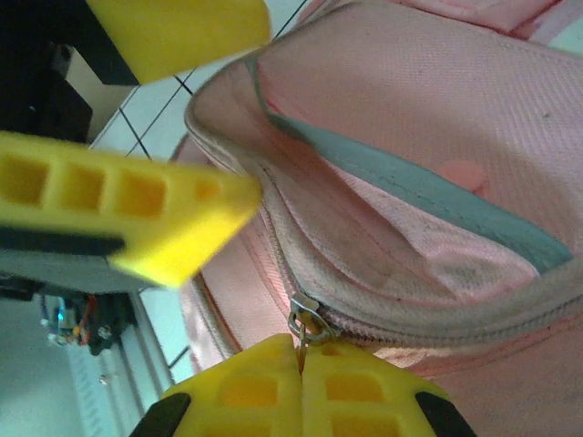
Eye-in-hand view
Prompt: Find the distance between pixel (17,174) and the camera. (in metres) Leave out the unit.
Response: 0.073

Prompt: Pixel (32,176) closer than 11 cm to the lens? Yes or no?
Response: yes

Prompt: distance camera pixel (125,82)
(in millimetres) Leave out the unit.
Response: 144

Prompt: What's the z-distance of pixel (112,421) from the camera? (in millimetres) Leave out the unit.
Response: 363

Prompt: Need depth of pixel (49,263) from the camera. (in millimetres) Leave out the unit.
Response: 73

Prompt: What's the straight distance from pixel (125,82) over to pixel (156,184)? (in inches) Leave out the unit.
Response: 3.4

